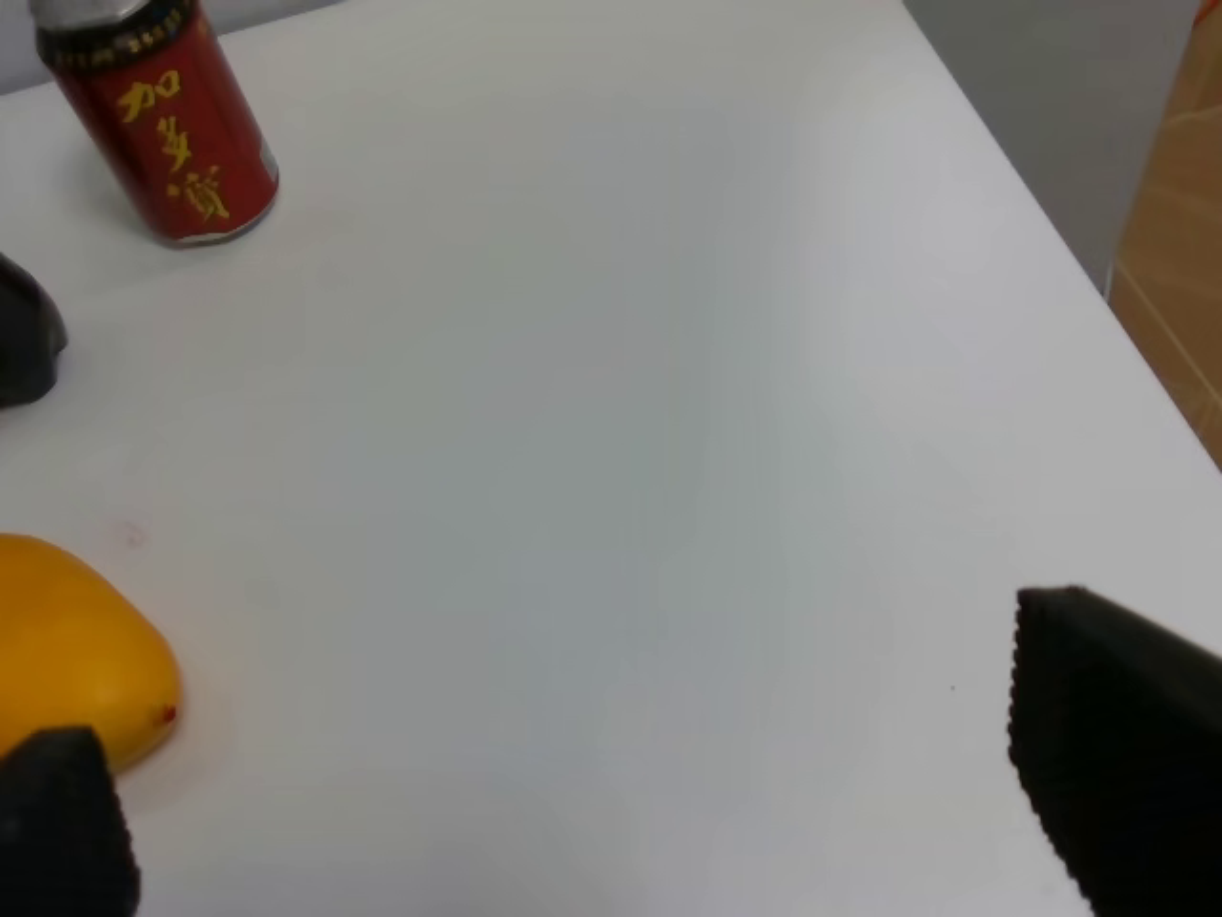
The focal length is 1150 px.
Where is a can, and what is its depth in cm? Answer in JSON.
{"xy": [142, 71], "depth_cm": 43.6}
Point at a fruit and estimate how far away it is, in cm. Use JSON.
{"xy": [83, 658], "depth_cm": 33.8}
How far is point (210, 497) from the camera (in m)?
0.413
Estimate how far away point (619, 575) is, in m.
0.373
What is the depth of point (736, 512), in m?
0.383
